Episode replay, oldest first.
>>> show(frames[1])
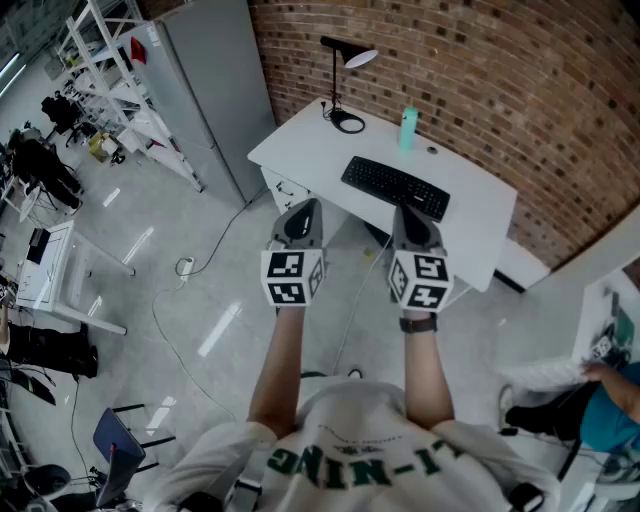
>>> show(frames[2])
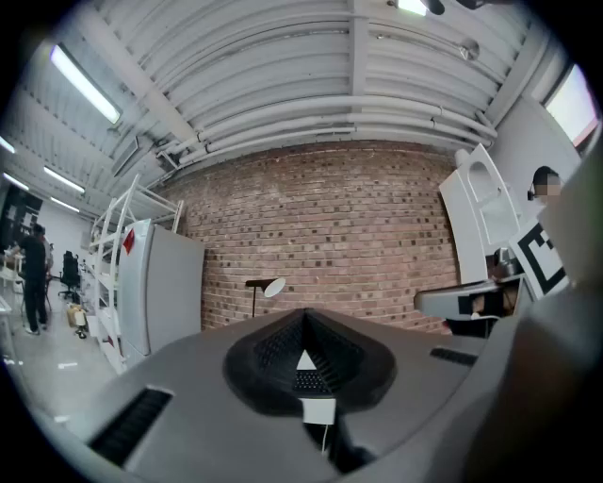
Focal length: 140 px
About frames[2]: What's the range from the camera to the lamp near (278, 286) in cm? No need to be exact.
83 cm
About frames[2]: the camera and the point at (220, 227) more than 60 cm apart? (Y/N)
Y
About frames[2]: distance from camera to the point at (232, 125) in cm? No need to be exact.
98 cm
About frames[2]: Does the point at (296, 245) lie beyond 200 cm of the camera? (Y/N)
N
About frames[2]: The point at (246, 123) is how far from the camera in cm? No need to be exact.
106 cm
